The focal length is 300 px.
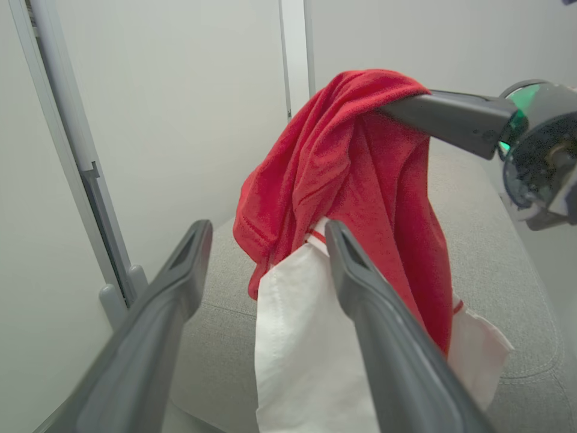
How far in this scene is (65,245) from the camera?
1.798 ft

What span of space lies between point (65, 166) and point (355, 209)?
0.60 metres

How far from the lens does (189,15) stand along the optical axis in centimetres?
78.5

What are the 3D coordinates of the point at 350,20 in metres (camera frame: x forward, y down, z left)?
(1.160, -0.794, -0.250)

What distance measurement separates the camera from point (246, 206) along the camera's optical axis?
0.19m

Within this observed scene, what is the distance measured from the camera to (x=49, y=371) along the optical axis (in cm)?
53.4

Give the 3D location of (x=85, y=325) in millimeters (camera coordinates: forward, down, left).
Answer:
(597, 230, 428)

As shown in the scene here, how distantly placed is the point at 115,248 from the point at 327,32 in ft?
3.84

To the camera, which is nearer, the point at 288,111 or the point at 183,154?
the point at 183,154

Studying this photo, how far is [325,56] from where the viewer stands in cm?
127.0

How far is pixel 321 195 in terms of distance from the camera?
0.547ft

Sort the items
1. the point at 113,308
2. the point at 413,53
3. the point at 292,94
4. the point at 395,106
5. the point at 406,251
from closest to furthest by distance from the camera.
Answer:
the point at 395,106
the point at 406,251
the point at 113,308
the point at 413,53
the point at 292,94

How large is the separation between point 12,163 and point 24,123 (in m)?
0.07

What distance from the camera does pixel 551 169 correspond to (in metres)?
0.12

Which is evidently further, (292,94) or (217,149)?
(292,94)

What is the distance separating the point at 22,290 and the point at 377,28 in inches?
53.19

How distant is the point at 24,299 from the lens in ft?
1.60

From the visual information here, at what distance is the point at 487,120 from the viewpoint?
0.446 ft

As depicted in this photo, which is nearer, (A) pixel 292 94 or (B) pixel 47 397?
(B) pixel 47 397

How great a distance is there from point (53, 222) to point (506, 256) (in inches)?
29.45

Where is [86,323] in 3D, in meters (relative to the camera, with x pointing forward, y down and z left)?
(0.602, 0.228, 0.428)

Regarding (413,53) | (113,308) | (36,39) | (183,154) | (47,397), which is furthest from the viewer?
(413,53)

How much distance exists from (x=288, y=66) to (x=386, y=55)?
1.517ft
